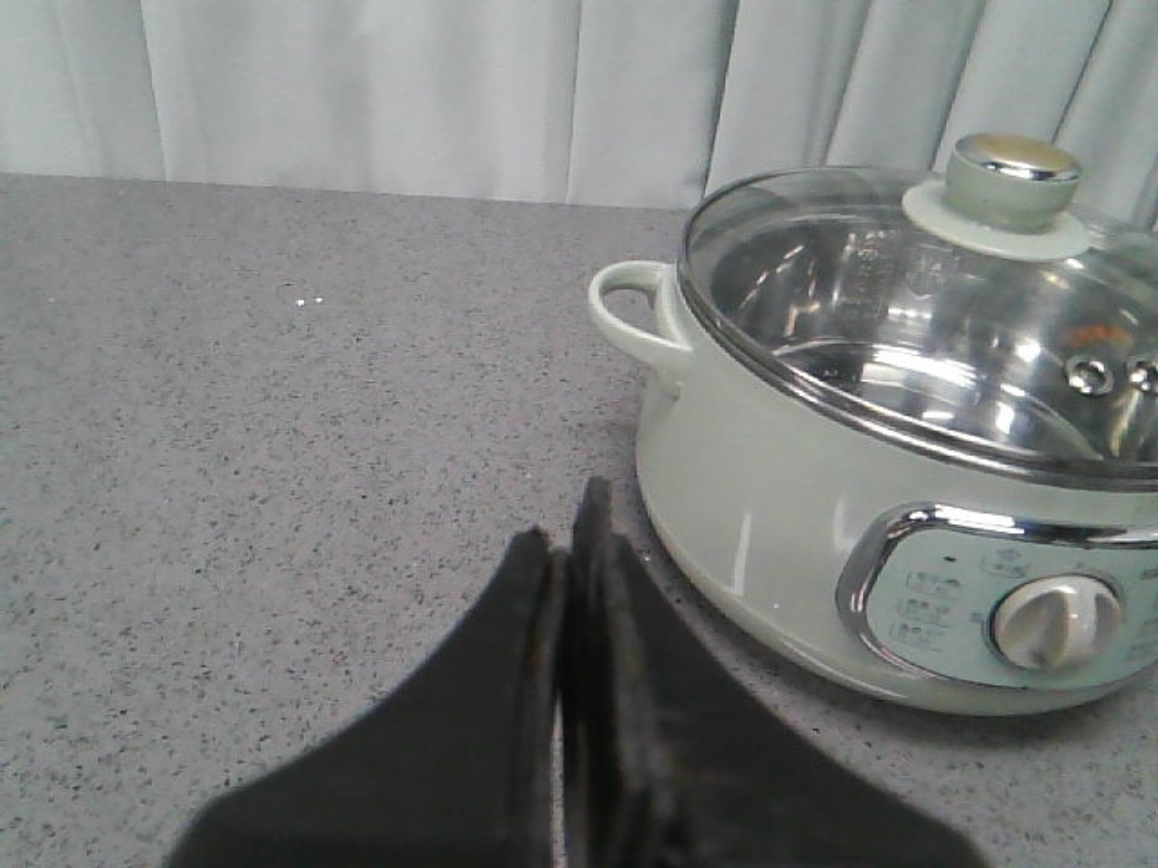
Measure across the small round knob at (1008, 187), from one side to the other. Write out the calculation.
Actual size ≈ 3.7 cm
Edge pixels: (999, 226), (1021, 136)
Size in pixels = √((1021 - 999)² + (226 - 136)²) = 93 px
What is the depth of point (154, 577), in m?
0.384
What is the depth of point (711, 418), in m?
0.331
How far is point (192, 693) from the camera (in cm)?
33.9
